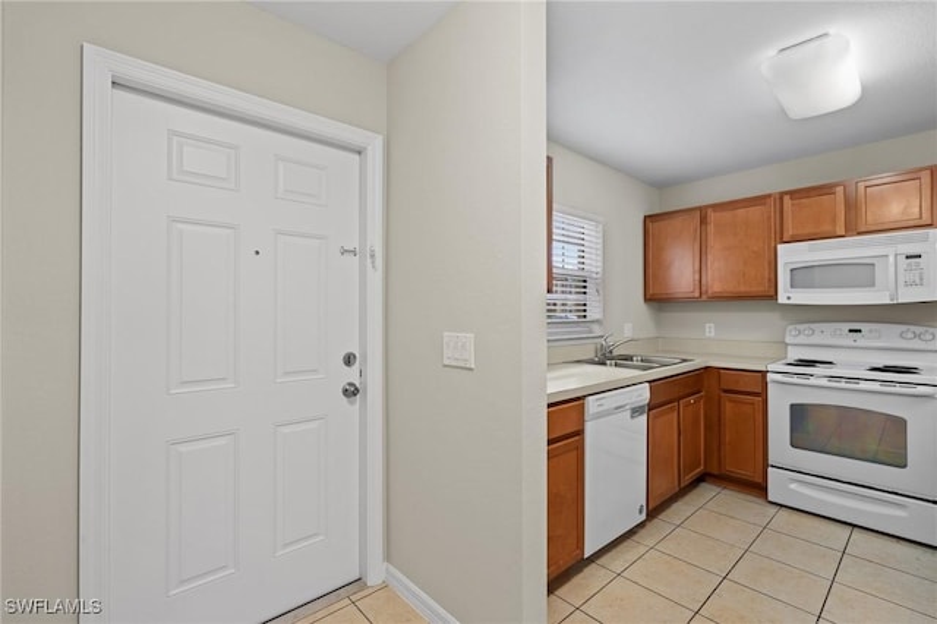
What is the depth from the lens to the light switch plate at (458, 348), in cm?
164.3
